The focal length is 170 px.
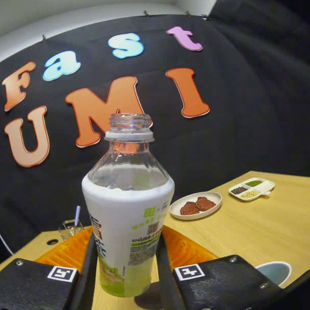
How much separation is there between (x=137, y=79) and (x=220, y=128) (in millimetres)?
472

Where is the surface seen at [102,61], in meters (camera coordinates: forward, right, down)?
(0.700, -0.243, -0.547)

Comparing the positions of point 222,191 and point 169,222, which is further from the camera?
point 222,191

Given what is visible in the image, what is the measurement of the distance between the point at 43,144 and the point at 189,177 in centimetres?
66.7

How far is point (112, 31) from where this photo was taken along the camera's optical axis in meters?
0.755

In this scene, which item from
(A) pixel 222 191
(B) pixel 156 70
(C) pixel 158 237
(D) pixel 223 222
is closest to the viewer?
(C) pixel 158 237

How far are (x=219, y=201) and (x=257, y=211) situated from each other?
14.5cm

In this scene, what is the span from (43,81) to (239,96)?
105.8 cm

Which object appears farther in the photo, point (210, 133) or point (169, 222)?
point (210, 133)

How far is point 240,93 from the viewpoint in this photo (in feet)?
2.658

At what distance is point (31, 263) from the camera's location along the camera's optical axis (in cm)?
5.4

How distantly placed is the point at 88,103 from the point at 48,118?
205 millimetres

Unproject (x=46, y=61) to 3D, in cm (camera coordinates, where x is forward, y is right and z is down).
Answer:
(66.8, -58.8, -62.8)

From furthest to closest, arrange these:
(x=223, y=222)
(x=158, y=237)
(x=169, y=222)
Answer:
(x=169, y=222), (x=223, y=222), (x=158, y=237)

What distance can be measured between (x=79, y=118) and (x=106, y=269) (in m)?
0.672

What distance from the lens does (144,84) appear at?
713 millimetres

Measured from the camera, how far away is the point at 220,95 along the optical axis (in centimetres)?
78.7

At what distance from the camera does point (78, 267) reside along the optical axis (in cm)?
7.0

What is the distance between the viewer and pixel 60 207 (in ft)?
2.047

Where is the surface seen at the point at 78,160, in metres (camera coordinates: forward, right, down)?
(0.641, -0.314, 0.023)

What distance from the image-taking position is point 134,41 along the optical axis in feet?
2.455

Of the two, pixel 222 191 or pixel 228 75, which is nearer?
pixel 222 191

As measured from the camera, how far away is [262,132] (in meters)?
0.815
